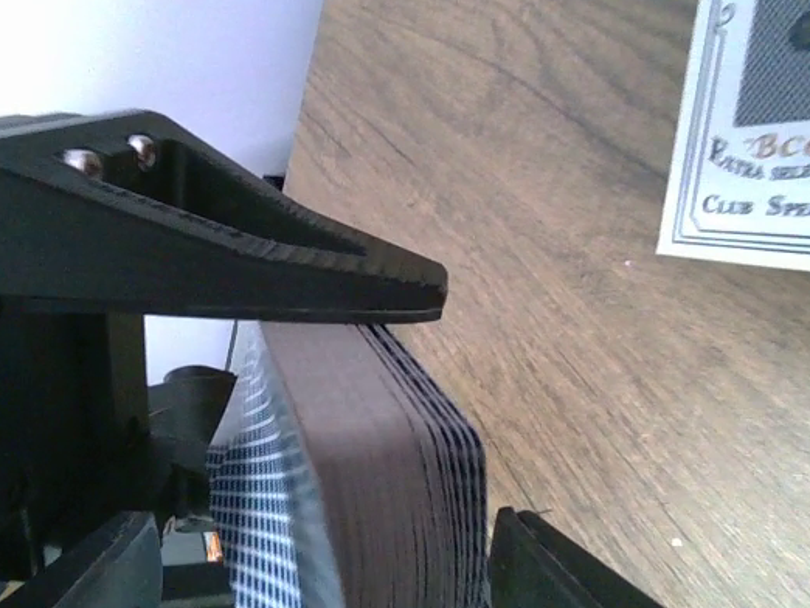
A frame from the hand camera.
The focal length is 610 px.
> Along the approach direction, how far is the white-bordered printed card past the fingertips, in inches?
In the pointing direction, the distance still to close between the jaws and the white-bordered printed card is 3.4 inches.
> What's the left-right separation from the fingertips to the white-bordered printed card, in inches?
The horizontal offset in the image from the tool tip to the white-bordered printed card is 4.2 inches right.
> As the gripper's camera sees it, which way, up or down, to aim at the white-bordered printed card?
The gripper, to aim squarely at the white-bordered printed card, must move in the image up.
